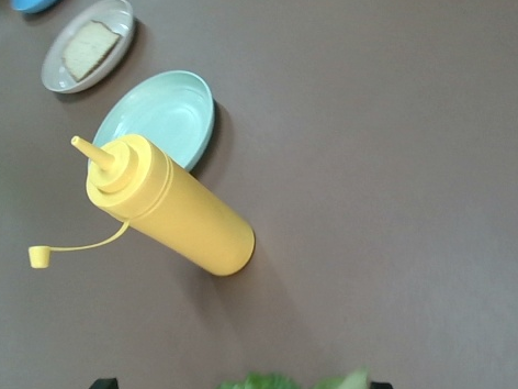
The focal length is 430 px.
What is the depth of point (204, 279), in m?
0.444
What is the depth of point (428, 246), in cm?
35.5
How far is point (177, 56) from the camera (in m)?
0.627
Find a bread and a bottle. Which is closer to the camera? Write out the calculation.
Bread: pixel (89, 47), depth: about 72.3 cm
Bottle: pixel (135, 182), depth: about 29.1 cm
Comparison: 29.1 < 72.3
Closer: bottle
